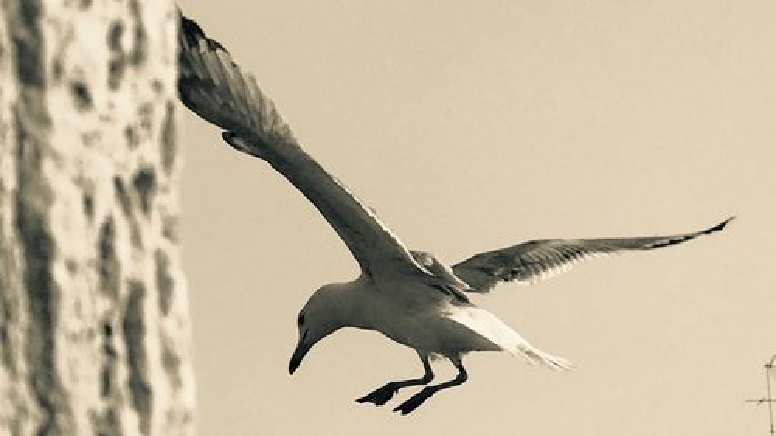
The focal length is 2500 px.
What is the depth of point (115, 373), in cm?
176.2
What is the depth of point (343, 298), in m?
4.28
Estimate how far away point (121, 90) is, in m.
1.77
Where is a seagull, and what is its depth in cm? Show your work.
Pixel: (379, 253)
Edges: (179, 90), (570, 365)
Apparent span = sqrt((570 - 179)^2 + (365 - 90)^2) = 478 px
Physical span ≈ 80.0 cm
Depth = focal length * physical span / apparent span = 2500 * 80.0 / 478 = 418.4 cm
